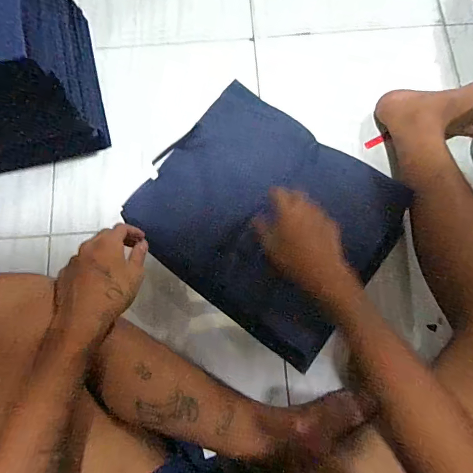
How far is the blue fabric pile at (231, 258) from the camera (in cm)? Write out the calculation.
Endpoints: (171, 145), (367, 282)
Actual size ≈ 40.7 cm
Size in the image = √((367 - 171)² + (282 - 145)²) = 239 px
Focal length ≈ 380 px
Distance = focal length × actual size / size in the image = 380 × 40.7 / 239 = 64.7 cm
